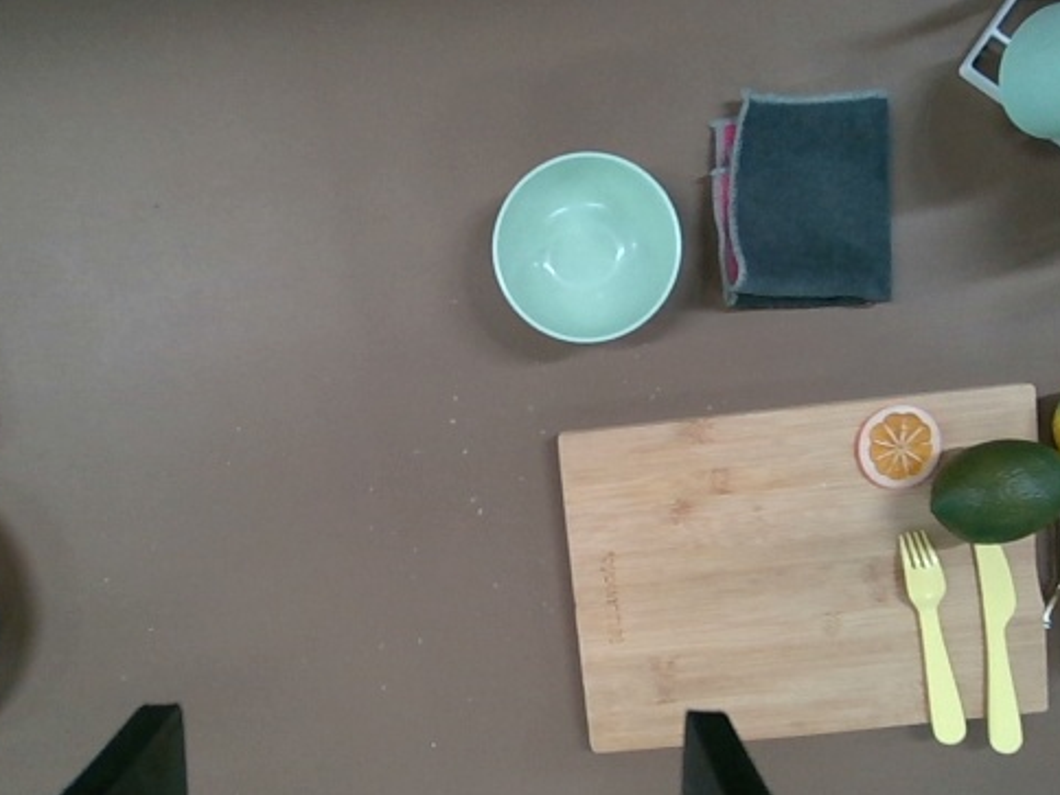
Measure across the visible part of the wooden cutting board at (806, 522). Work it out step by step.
Actual size ~ 23.7 cm
Endpoints: (794, 409), (828, 731)
Apparent size = sqrt((828 - 794)**2 + (731 - 409)**2) = 324 px
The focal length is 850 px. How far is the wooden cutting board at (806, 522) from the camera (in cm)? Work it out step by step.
Distance from the camera = focal length * actual size / apparent size = 850 * 23.7 / 324 = 62.2 cm
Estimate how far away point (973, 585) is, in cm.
59.1
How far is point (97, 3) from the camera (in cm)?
59.3
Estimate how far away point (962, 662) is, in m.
0.598
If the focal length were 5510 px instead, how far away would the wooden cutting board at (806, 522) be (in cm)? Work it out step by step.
Distance from the camera = focal length * actual size / apparent size = 5510 * 23.7 / 324 = 403.0 cm
